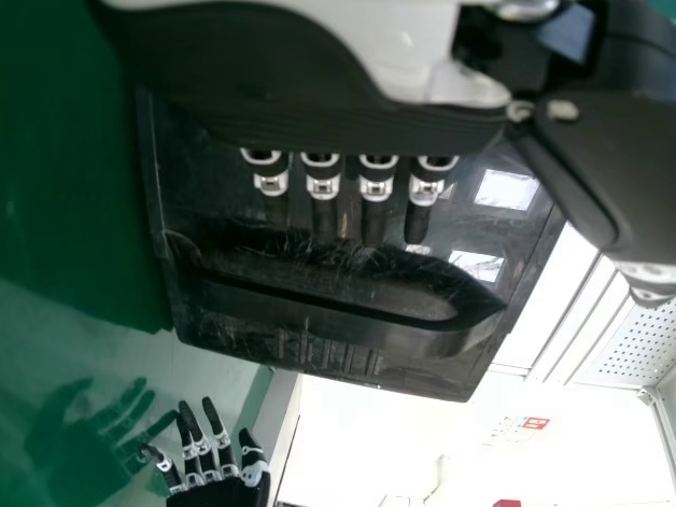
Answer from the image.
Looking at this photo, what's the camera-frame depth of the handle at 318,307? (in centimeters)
23.1
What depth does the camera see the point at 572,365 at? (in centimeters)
70.8
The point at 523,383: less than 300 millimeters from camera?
nope
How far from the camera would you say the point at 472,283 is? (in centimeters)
24.8
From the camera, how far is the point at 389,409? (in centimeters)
84.5
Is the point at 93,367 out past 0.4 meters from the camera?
nope
